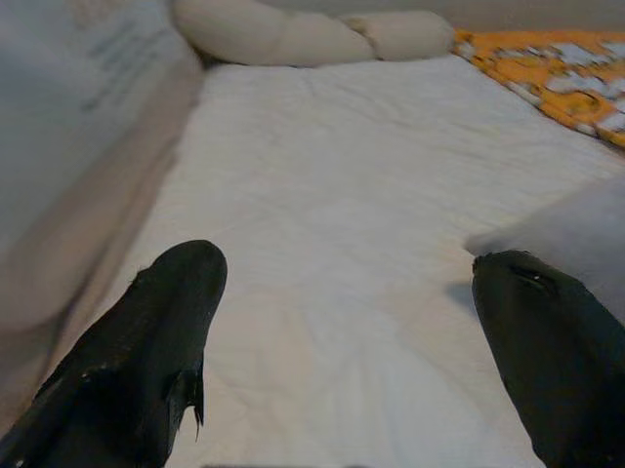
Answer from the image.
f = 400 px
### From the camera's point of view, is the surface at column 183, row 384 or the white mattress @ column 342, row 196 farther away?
The white mattress @ column 342, row 196.

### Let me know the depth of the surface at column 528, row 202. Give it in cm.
Roughly 53.4 cm.

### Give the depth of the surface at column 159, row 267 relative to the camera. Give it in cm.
Roughly 8.4 cm.

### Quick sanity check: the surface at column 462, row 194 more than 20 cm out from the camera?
Yes.

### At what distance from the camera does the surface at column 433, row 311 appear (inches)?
Roughly 14.7 in.

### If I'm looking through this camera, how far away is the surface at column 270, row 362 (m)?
Roughly 0.324 m.

